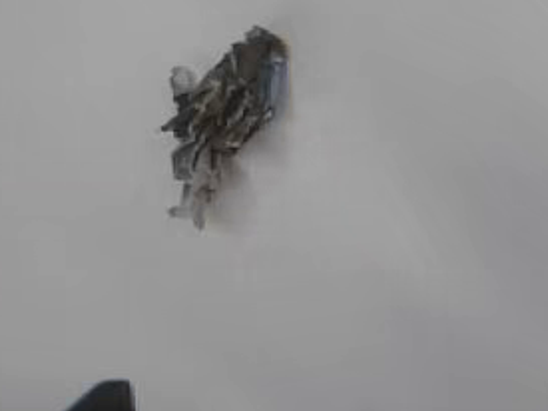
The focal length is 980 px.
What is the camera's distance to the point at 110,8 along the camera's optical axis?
0.285m

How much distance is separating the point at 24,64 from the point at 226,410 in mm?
114

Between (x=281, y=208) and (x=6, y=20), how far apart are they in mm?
97

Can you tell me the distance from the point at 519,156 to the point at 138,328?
117 mm

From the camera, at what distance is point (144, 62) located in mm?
283

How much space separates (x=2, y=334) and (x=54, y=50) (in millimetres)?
83

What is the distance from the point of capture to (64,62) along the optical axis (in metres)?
0.289

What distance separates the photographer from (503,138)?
0.260 m

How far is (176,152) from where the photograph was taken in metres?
0.266

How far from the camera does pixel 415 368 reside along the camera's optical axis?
0.871 ft

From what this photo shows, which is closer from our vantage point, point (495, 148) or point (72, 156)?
point (495, 148)

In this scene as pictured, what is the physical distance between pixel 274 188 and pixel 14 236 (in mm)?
77

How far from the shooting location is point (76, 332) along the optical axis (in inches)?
11.36

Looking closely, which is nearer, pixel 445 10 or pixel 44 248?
pixel 445 10

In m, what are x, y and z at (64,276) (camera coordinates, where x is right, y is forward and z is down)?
(-0.059, 0.289, 0.020)

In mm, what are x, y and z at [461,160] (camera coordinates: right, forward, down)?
(51, 262, -12)

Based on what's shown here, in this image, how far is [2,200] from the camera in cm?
29.3

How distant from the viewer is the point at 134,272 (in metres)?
0.284

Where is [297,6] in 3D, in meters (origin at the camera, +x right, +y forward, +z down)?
(0.007, 0.273, -0.055)

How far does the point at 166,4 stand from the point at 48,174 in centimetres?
5.9
